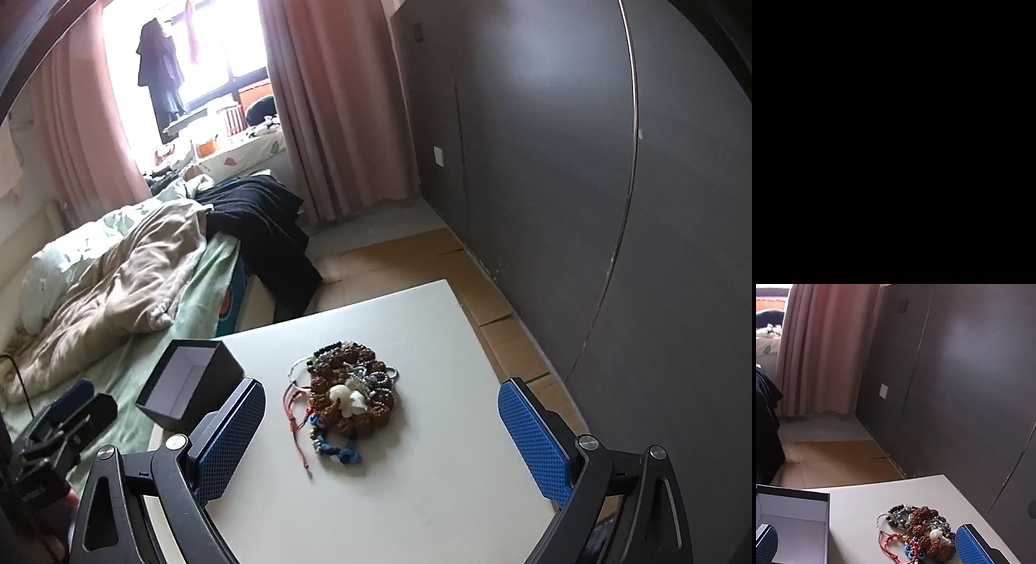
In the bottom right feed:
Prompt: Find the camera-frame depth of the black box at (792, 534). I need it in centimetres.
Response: 23.3

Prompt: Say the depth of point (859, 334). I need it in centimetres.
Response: 150.4

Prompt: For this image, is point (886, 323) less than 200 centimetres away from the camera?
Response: Yes

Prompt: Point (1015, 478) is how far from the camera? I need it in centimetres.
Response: 64.3

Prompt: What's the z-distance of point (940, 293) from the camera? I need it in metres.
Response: 0.976

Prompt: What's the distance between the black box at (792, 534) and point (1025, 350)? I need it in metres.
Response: 0.835

